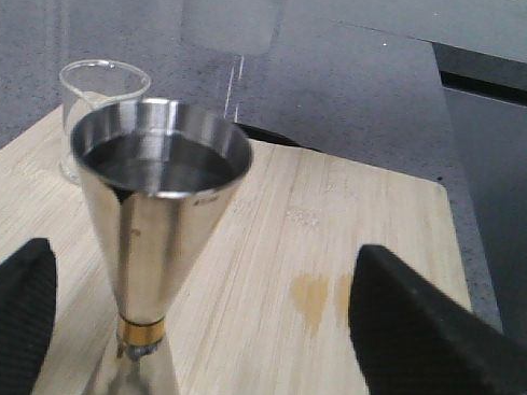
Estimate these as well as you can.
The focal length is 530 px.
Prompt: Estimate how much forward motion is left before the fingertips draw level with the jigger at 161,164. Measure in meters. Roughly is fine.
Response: 0.04m.

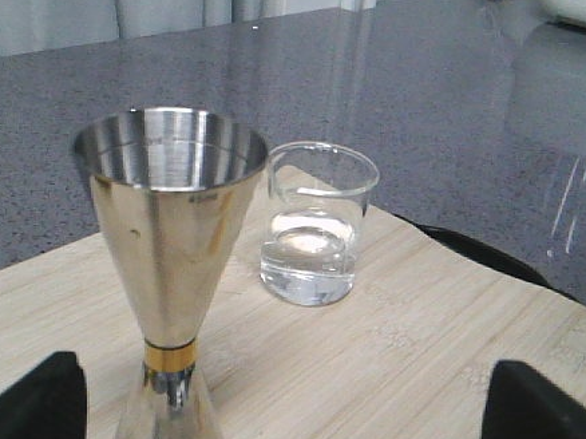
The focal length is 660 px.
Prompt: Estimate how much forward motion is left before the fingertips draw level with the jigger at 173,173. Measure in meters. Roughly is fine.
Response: 0.07m.

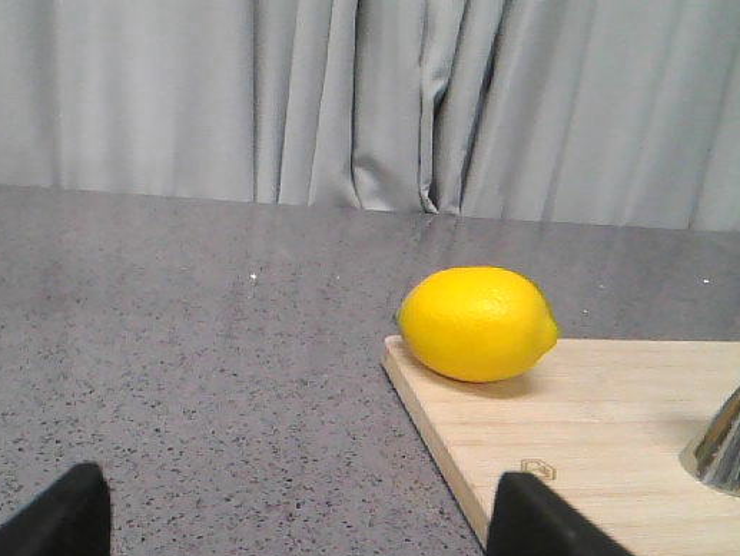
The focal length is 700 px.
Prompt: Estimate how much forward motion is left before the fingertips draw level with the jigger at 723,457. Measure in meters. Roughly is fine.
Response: 0.20m.

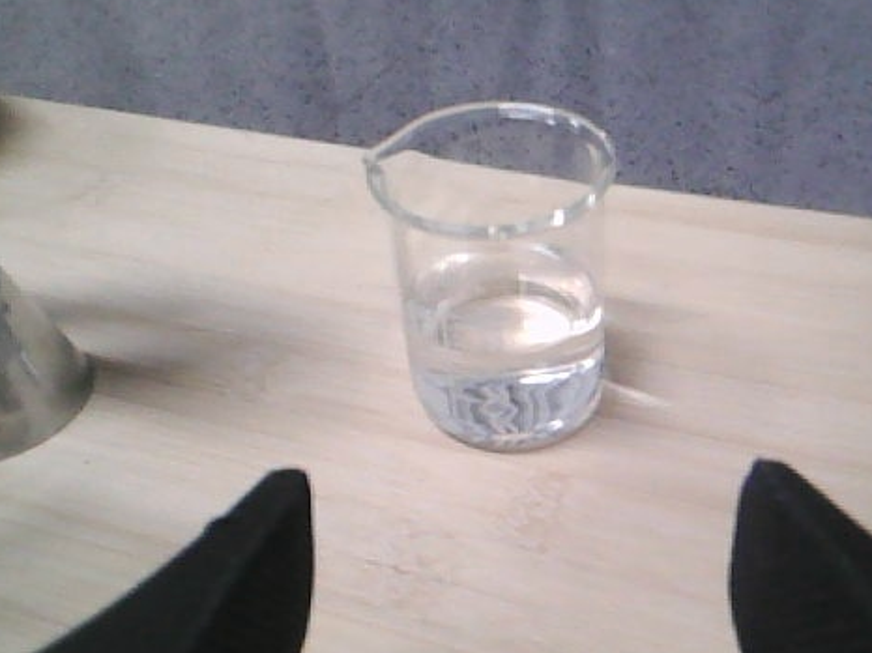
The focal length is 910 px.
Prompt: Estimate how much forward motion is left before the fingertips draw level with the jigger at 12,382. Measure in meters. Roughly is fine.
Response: 0.08m.

